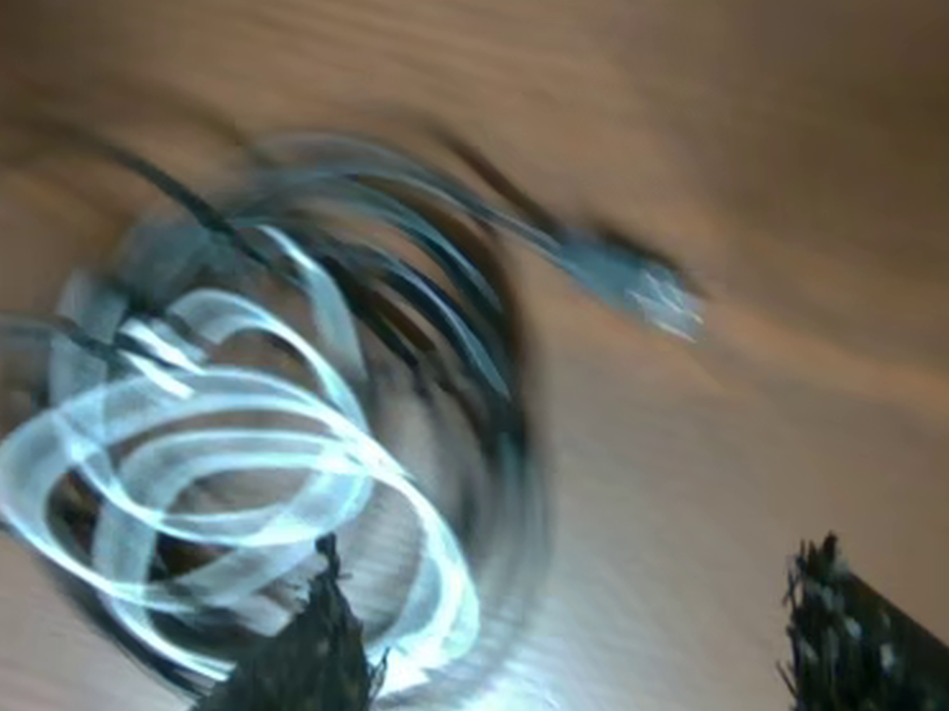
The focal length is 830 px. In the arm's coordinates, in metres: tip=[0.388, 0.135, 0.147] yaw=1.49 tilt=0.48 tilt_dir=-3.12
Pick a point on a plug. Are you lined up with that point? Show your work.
Plug: pixel (610, 267)
Going straight down, the gripper lands at: (583, 496)
Gap right in the picture ≈ 0.007 m
Gap up in the picture ≈ 0.069 m
Picture right, in the arm's axes = (cos(yaw), sin(yaw)) = (cos(1.49), sin(1.49)) = (0.081, 0.997)
Picture up, in the arm's axes = (-sin(yaw), cos(yaw)) = (-0.997, 0.081)
Move = gap right × picture right + gap up × picture up = 0.007 × (0.081, 0.997) + 0.069 × (-0.997, 0.081) = (-0.068, 0.013) m
Goal = tip + move = (0.388, 0.135) + (-0.068, 0.013) = (0.320, 0.148) m
Length of the move = √((-0.068)² + 0.013²) = 0.069 m
Lined up (within 0.02 m)? 0.069 ≥ 0.02, so no
